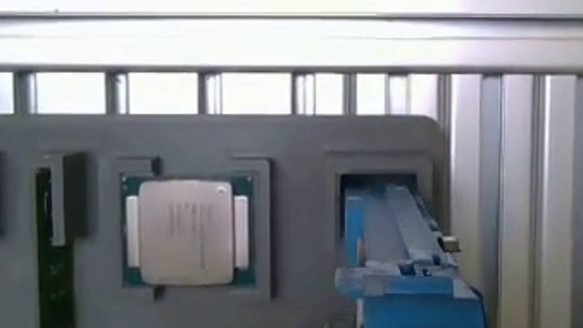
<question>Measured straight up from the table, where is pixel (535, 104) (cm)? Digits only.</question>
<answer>0.0</answer>
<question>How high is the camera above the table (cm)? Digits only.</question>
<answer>29.3</answer>
